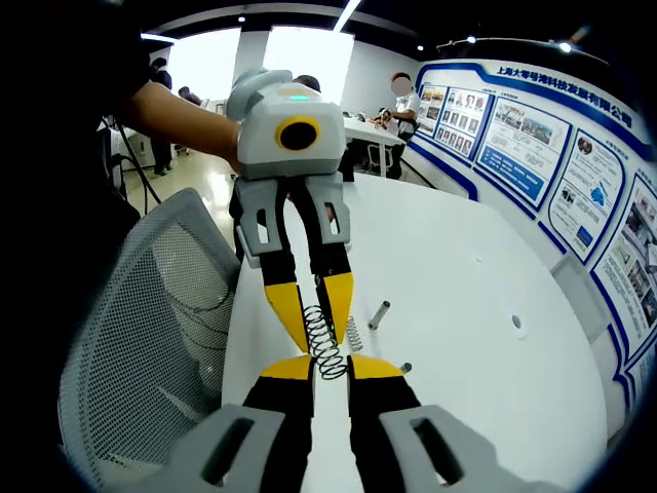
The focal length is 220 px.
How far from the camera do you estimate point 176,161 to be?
2636mm

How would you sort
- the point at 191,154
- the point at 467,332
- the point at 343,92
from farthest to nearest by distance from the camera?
the point at 343,92, the point at 191,154, the point at 467,332

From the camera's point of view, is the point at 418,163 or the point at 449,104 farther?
the point at 418,163

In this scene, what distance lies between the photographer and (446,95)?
2.570 meters

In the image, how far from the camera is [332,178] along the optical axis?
0.166 metres

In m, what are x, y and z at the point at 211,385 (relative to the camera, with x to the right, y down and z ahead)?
(-0.174, 0.190, 0.236)

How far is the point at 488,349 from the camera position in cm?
30.2

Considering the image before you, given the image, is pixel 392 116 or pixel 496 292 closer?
pixel 496 292

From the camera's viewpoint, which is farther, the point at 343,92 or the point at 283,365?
the point at 343,92

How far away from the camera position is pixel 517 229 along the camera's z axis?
169.3cm

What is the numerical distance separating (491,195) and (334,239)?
2.823 metres

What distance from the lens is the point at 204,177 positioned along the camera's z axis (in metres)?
2.292

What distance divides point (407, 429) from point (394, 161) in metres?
2.860

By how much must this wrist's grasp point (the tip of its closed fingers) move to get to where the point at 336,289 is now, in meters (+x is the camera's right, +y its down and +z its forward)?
(-0.001, -0.038, 0.018)

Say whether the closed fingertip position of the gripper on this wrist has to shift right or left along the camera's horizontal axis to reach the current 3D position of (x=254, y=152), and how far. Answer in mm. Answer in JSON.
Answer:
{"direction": "left", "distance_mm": 55}

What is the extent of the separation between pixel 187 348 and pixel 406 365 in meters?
0.281

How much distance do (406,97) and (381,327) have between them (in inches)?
112.60

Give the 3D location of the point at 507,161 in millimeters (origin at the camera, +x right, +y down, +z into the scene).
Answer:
(2031, -1071, 1723)

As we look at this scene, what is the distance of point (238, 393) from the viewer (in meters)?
0.202

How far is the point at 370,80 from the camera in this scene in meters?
3.344

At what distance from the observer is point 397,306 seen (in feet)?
1.163

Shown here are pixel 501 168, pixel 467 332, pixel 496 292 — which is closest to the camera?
pixel 467 332

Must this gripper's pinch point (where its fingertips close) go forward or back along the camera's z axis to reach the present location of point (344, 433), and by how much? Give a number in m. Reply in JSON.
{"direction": "forward", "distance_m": 0.063}

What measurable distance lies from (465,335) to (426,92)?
4632mm

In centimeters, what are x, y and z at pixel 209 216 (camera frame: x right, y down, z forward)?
(-19.1, -5.9, 29.7)

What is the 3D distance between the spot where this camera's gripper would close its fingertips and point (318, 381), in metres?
0.151

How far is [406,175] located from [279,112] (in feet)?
13.124
